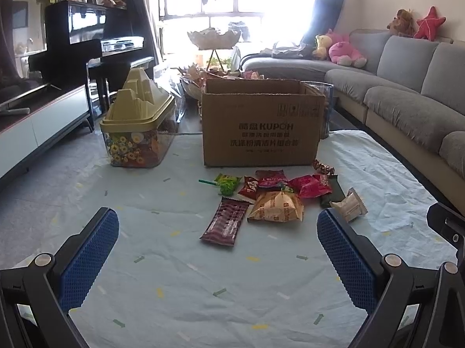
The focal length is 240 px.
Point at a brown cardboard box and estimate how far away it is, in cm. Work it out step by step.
Position in the image: (256, 123)
Edge pixels: (202, 122), (322, 122)
Span in the image = 322 − 202 = 120 px
Actual span ≈ 22.9 cm
Depth = focal length × actual span / span in the image = 240 × 22.9 / 120 = 45.8 cm
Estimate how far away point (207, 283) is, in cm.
24.1
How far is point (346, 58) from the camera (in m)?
2.080
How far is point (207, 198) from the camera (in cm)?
39.1
